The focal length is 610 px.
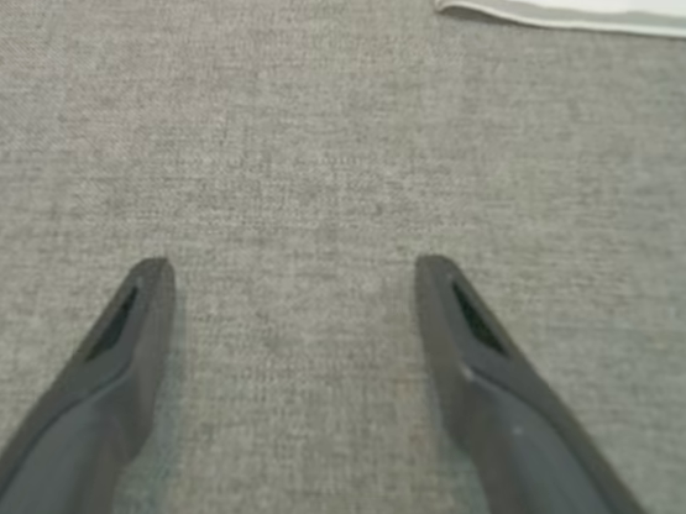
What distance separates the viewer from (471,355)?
0.082 metres

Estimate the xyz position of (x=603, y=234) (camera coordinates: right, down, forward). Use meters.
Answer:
(0.048, -0.004, 0.113)

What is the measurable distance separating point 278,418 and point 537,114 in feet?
0.267

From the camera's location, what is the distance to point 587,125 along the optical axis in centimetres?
12.6

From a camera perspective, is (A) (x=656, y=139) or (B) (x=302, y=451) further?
(A) (x=656, y=139)

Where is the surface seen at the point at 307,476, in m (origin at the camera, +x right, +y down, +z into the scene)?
(-0.006, 0.033, 0.093)

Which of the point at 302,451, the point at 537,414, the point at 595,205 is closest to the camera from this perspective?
the point at 537,414

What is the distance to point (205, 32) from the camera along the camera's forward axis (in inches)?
5.56

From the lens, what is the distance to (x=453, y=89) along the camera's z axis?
0.131 m

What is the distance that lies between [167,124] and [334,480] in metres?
0.079

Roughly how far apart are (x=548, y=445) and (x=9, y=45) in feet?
0.477

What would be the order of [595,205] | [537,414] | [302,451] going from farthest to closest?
[595,205]
[302,451]
[537,414]

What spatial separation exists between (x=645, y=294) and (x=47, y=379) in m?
0.103

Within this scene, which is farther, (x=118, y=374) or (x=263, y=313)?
(x=263, y=313)

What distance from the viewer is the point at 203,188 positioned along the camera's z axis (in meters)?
0.118

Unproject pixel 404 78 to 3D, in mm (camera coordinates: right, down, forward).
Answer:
(13, -40, 133)

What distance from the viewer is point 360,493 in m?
0.092

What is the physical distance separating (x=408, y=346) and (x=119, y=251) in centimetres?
5.5

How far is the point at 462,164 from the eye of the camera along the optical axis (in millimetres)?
121

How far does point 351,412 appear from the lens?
0.098 metres

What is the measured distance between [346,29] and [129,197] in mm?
65

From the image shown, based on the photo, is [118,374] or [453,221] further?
[453,221]

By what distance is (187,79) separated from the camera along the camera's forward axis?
0.435 ft
